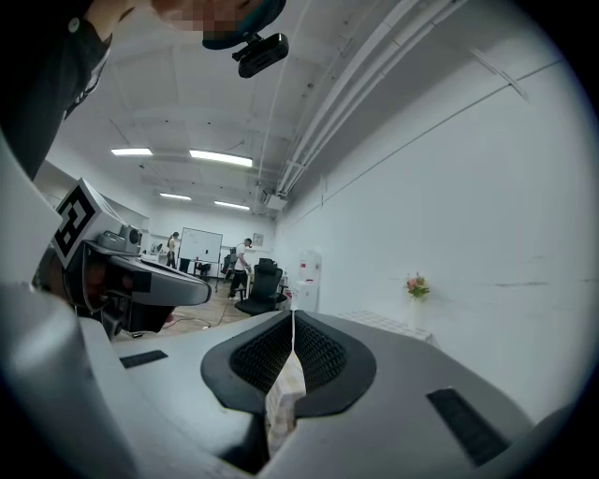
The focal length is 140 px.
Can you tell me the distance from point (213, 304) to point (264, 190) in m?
3.167

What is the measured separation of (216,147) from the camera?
111.06 inches

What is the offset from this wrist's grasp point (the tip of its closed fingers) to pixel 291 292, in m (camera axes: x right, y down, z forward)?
(-0.118, 0.976, 2.514)

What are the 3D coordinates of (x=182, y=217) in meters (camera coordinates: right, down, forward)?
(-4.689, -0.883, 4.787)

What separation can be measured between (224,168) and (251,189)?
1.220 m

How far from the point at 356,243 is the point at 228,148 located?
352.8 cm

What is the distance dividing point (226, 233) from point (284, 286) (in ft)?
12.099

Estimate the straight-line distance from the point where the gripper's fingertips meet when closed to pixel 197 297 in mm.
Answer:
92

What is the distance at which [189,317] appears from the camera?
6.081 feet

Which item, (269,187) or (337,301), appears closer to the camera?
(337,301)

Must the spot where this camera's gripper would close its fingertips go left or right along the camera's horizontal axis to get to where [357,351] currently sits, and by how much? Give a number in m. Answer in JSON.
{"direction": "right", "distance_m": 0.036}

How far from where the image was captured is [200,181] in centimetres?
405.7

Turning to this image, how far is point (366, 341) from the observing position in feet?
0.205

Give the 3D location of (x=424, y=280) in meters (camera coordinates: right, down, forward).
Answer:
(0.744, 0.242, 0.648)

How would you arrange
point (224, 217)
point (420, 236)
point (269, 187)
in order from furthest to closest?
1. point (224, 217)
2. point (269, 187)
3. point (420, 236)

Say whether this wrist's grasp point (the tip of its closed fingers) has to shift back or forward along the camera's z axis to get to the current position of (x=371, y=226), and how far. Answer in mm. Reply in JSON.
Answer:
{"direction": "forward", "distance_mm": 1152}

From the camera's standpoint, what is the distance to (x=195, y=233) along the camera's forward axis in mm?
3564

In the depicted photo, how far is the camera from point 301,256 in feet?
6.958

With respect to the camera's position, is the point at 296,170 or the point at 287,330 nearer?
the point at 287,330

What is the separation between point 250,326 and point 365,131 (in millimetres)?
2151

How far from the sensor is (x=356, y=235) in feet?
4.736

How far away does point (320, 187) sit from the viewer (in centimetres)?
245.3

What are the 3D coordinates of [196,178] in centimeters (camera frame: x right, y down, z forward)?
(-335.6, -201.0, 384.2)

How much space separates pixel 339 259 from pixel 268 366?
1.682 meters

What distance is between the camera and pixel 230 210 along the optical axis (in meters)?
5.395

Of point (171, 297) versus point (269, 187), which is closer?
point (171, 297)

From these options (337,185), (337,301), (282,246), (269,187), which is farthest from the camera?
(282,246)
